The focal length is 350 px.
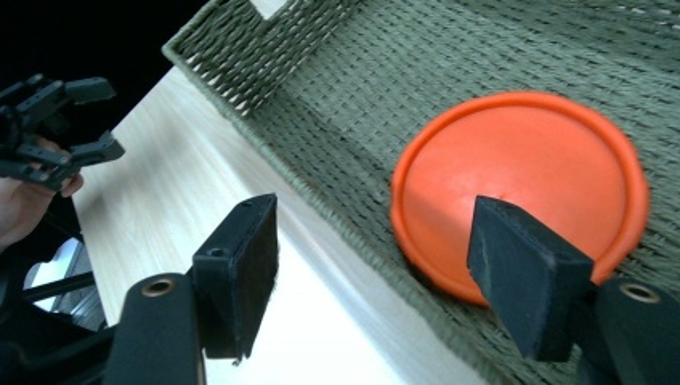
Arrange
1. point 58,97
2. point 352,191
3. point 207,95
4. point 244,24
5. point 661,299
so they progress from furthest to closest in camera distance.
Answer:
point 58,97
point 244,24
point 352,191
point 207,95
point 661,299

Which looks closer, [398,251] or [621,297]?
[621,297]

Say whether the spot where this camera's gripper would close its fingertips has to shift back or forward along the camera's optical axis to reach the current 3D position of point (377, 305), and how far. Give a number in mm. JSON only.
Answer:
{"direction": "forward", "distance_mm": 141}

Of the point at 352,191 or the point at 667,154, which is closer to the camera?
the point at 667,154

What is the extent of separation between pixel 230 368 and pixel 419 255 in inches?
7.24

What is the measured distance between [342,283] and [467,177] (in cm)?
12.3

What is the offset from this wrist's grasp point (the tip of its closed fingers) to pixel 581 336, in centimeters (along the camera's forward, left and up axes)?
(-4.6, -3.7, -2.1)

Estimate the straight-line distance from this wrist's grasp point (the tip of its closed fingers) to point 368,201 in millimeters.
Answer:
177

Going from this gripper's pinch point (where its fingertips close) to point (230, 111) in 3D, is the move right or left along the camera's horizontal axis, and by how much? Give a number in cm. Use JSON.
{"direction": "left", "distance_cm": 7.9}

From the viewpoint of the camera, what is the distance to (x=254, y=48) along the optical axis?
345 mm

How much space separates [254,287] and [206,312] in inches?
0.47

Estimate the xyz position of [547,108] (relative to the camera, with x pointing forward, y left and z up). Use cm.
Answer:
(23.7, -14.2, 5.7)

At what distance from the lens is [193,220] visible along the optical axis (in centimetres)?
37.5

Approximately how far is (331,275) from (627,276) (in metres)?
0.191

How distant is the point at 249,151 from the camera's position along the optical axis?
1.247ft

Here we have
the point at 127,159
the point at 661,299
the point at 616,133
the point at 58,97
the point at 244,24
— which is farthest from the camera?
the point at 127,159

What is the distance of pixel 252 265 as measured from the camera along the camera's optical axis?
0.078 m

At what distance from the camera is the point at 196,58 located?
0.318 metres

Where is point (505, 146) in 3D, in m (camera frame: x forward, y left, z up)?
(0.240, -0.115, 0.031)

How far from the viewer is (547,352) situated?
0.235 ft

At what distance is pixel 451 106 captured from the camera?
29.3 cm

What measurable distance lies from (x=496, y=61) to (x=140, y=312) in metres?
0.314

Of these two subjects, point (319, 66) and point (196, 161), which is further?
point (196, 161)

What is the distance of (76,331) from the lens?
53.5 centimetres

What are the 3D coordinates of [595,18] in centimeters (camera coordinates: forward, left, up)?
(26.9, -19.9, 13.5)

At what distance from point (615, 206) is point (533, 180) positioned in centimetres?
4.5

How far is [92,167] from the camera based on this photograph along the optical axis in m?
0.516
